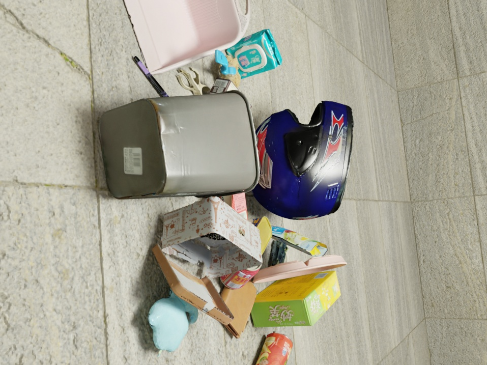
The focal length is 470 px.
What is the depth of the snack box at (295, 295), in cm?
116.9
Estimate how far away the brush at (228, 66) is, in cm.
105.2
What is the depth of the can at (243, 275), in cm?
101.4
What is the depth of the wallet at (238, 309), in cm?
106.0
